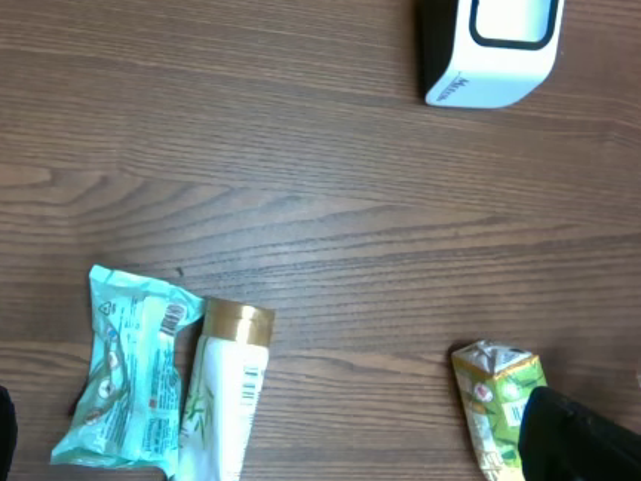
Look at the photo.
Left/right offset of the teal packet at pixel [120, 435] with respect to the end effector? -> 88 mm to the left.
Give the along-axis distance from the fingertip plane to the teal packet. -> 148 mm.
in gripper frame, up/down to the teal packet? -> 171 mm down.
